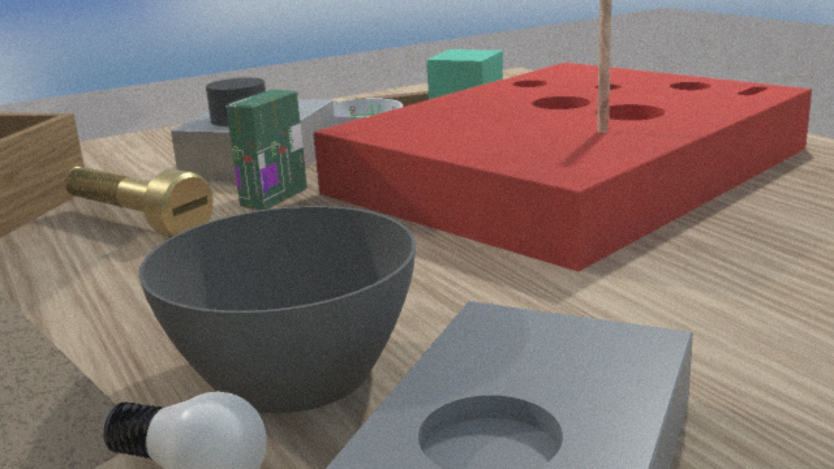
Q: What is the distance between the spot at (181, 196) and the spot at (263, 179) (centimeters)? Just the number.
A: 4.8
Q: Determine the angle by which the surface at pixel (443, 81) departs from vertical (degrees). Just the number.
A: 0
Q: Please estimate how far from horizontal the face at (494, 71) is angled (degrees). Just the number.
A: 90
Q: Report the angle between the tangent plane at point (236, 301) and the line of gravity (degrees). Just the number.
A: 27
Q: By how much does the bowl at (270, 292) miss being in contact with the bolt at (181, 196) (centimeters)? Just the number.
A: 9.8
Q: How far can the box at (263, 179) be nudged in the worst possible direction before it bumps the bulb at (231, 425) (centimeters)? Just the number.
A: 20.2
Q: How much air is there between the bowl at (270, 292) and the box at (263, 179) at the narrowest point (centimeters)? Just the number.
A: 12.2
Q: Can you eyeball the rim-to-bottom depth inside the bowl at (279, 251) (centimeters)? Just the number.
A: 3.7
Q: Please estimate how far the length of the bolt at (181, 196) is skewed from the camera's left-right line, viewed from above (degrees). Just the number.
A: 35
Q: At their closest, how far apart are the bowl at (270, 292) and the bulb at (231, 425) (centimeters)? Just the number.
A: 1.1
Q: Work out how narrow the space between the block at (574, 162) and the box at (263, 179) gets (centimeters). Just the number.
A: 1.1
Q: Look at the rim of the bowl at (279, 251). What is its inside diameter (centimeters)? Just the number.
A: 8.2
